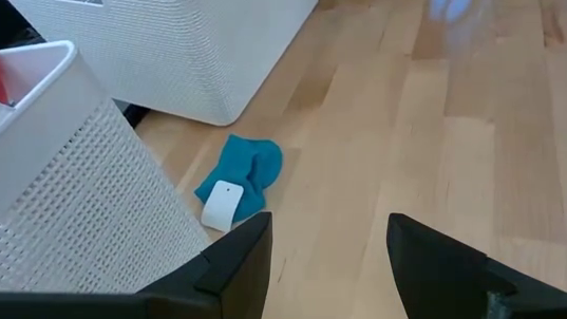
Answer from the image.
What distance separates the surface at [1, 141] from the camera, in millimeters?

131 mm

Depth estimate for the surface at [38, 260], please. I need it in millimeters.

151 mm

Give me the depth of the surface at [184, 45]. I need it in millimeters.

340 mm

